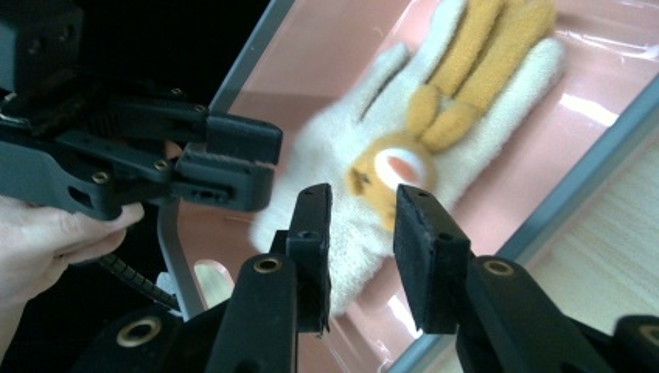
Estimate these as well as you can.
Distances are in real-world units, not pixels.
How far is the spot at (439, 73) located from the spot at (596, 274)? Looks like 119 mm.
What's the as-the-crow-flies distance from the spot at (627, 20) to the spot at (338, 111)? Around 149 mm.
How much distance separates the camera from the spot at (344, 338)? Approximately 216 mm.
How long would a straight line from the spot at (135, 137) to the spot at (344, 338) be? That's roughly 173 mm.
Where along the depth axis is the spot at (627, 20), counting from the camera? Maybe 159 mm.
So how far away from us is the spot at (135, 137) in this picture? Depth: 185 mm.
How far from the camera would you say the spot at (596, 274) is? Depth: 146 mm.
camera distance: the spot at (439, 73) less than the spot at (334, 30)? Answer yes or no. Yes
